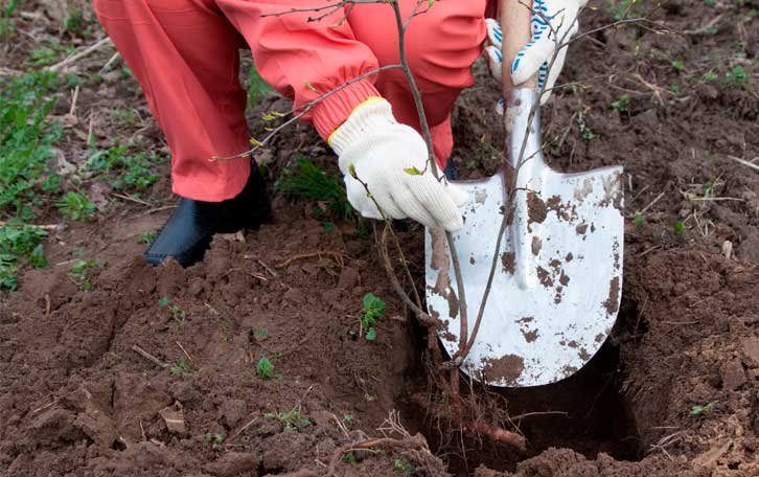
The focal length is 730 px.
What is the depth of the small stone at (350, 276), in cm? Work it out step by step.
Edges: (348, 266), (348, 289)
Actual size ≈ 6.6 cm
Size in pixels = 289 - 266 = 23 px
Distance = focal length · actual size / size in pixels = 730 · 6.6 / 23 = 209.5 cm
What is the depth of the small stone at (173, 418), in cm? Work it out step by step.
Edges: (168, 405), (183, 434)
Actual size ≈ 7.5 cm
Size in pixels = √((183 - 168)² + (434 - 405)²) = 33 px
Distance = focal length · actual size / size in pixels = 730 · 7.5 / 33 = 165.9 cm
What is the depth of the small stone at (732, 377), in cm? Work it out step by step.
Edges: (733, 359), (733, 391)
Actual size ≈ 7.4 cm
Size in pixels = 391 - 359 = 32 px
Distance = focal length · actual size / size in pixels = 730 · 7.4 / 32 = 168.8 cm
